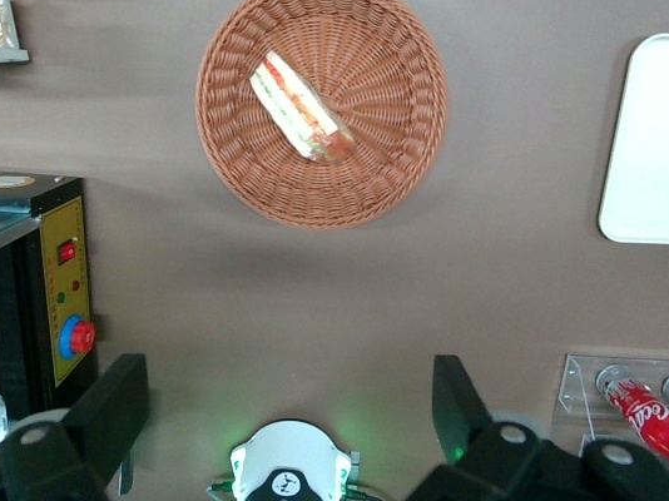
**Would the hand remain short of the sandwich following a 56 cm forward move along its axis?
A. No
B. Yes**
A

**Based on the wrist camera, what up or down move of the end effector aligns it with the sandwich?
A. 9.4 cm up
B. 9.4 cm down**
A

